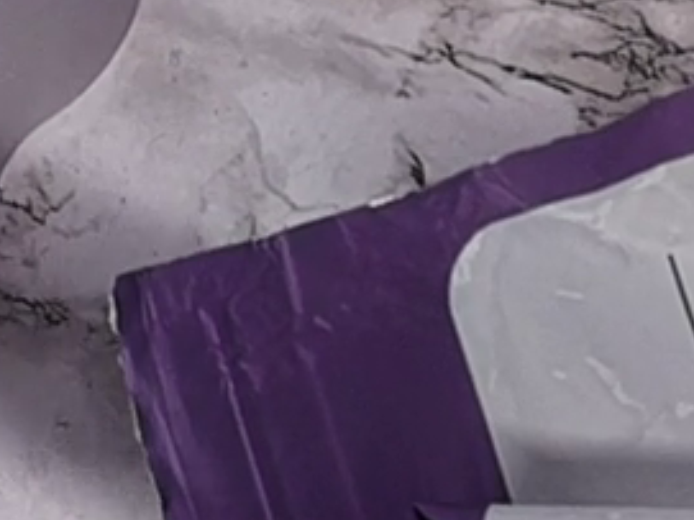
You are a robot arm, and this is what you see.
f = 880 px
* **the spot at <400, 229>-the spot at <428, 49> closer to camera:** the spot at <400, 229>
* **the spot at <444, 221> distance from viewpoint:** 126 millimetres
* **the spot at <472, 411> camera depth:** 118 millimetres
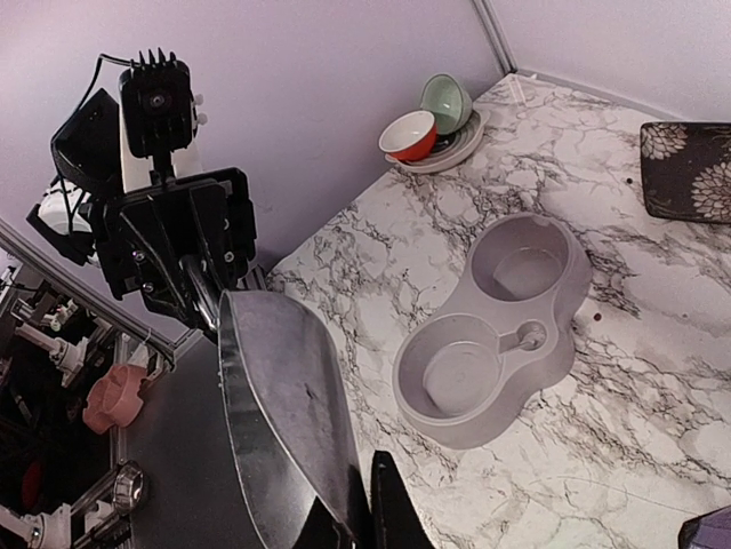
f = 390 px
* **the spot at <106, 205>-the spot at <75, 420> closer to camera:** the spot at <106, 205>
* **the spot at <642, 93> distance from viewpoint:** 505 millimetres
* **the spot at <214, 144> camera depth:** 655 millimetres
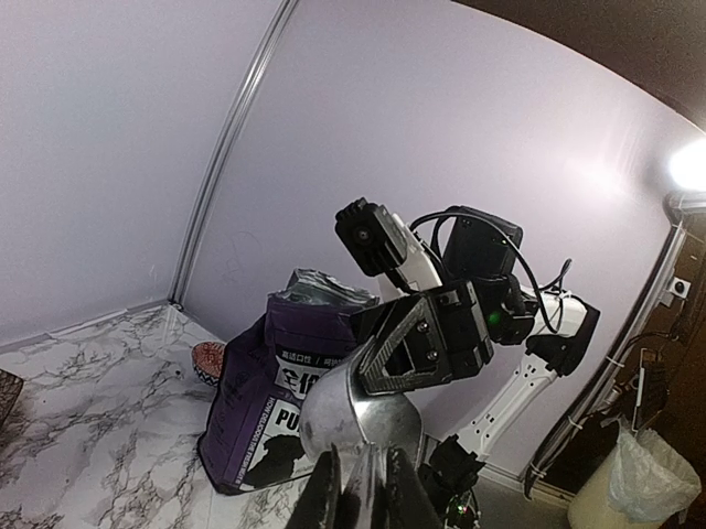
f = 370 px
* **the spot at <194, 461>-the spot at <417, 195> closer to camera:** the spot at <194, 461>
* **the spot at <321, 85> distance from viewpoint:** 774 millimetres
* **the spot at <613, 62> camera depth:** 584 millimetres
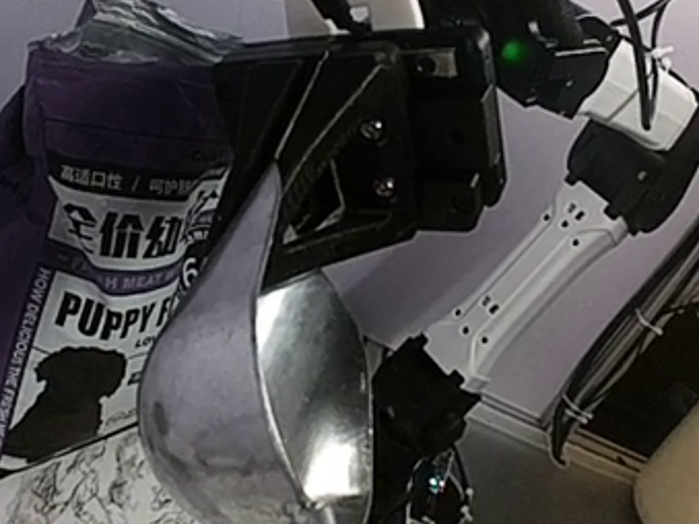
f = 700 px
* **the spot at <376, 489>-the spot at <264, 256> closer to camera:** the spot at <264, 256>
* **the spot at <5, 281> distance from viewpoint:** 383 millimetres
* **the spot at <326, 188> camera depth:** 229 millimetres
